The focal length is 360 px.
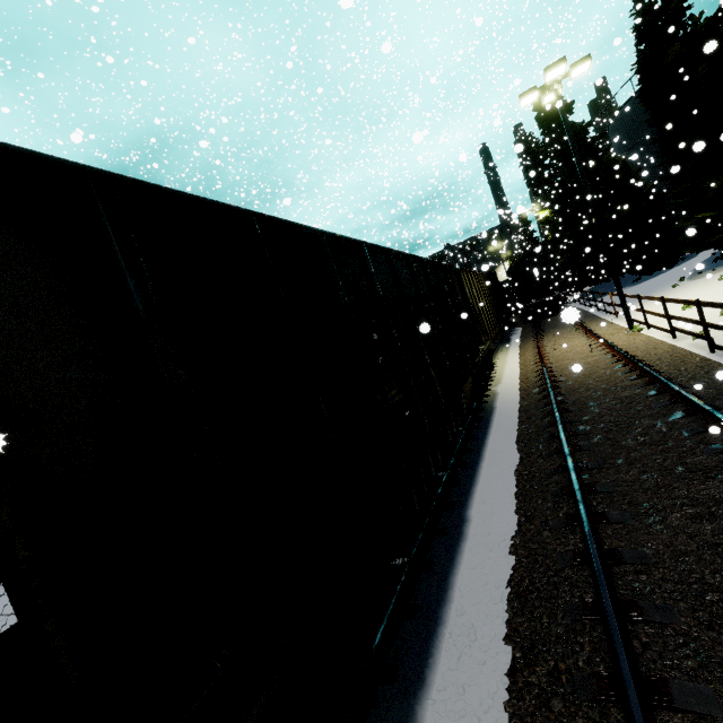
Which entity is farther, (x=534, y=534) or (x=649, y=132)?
(x=649, y=132)

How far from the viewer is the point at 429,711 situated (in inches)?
115

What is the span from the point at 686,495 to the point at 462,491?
2.90m

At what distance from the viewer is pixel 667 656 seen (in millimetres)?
2721

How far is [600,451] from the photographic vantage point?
19.5ft

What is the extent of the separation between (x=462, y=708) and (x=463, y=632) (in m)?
0.72

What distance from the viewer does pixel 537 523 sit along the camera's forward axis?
4.80 m

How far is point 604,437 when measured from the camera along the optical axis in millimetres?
6348

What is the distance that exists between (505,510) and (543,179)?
3702cm

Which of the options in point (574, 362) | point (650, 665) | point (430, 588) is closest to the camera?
point (650, 665)

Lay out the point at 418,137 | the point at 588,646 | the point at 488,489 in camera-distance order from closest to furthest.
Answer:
the point at 588,646 → the point at 418,137 → the point at 488,489

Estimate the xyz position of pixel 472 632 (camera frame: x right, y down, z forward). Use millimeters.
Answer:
(1092, 2656, 3549)

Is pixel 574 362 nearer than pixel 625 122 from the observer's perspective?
Yes

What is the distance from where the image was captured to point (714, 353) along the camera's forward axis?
29.1ft

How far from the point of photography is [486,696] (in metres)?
2.95

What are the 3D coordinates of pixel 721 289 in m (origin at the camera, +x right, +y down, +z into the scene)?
(13.22, -2.64, 13.28)

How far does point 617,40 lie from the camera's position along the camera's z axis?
877 centimetres

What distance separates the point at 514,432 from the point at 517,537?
12.7 ft

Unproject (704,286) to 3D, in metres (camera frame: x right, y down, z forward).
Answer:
(14.24, -3.12, 15.02)

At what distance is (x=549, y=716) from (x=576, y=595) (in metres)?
1.14

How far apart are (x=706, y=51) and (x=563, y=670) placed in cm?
624

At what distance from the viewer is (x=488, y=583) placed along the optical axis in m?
4.11
